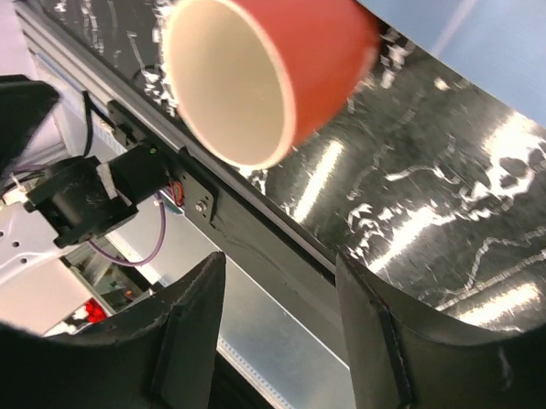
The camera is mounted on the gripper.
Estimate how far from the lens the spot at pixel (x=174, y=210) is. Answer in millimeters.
548 millimeters

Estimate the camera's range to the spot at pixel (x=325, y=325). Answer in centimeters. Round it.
44 centimeters

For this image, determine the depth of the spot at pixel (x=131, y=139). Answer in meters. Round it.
0.48 meters

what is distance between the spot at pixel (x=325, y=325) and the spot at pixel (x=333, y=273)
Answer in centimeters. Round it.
10 centimeters

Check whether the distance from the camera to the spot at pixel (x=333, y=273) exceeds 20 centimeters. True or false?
True

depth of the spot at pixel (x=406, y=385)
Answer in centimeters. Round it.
6 centimeters

